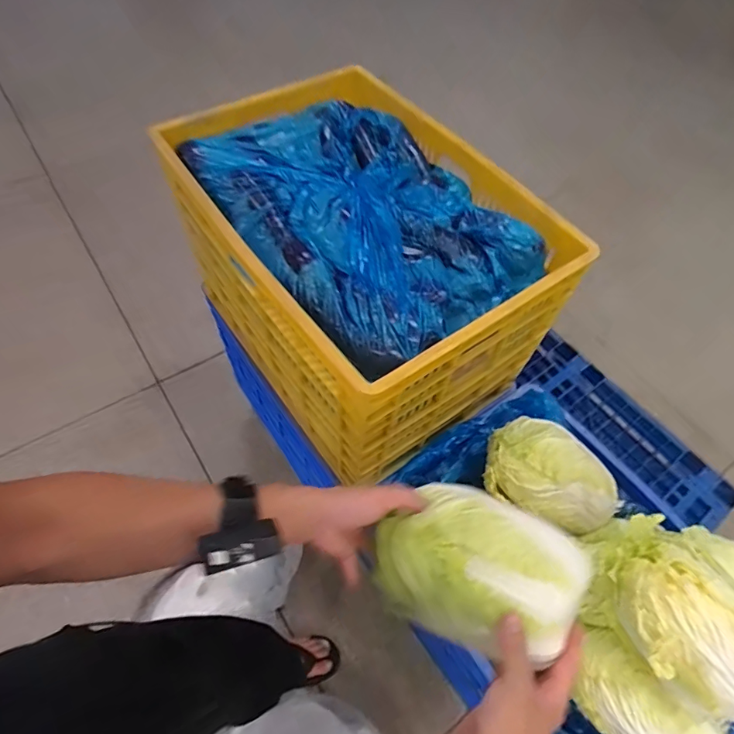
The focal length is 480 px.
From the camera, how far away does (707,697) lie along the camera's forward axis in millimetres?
611

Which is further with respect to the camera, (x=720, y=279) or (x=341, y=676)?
(x=720, y=279)

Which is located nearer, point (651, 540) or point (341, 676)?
point (651, 540)

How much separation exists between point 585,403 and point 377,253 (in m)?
1.07

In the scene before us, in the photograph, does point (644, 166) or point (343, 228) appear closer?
point (343, 228)

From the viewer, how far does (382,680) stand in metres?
1.19

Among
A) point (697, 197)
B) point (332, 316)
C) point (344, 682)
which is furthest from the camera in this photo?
point (697, 197)

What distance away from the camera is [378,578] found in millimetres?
523

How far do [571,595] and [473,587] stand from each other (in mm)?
94

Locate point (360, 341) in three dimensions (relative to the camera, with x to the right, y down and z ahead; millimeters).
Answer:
(-9, -36, 675)

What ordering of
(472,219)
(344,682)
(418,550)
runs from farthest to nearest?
1. (344,682)
2. (472,219)
3. (418,550)

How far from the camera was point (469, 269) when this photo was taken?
28.58 inches

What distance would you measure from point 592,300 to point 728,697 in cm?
128.7

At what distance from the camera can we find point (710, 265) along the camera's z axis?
152.4cm

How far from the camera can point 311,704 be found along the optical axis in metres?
1.11

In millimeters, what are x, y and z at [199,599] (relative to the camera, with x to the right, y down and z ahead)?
(-383, 531, 1091)

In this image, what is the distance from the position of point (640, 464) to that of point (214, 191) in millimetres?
1360

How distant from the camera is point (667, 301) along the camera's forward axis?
1593mm

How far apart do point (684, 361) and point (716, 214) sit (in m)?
0.47

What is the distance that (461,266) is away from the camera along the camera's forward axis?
2.376 feet

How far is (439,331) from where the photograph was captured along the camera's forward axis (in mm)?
671

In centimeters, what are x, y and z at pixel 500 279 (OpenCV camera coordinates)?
(20.9, -13.6, 74.9)

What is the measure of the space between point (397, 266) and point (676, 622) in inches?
24.19
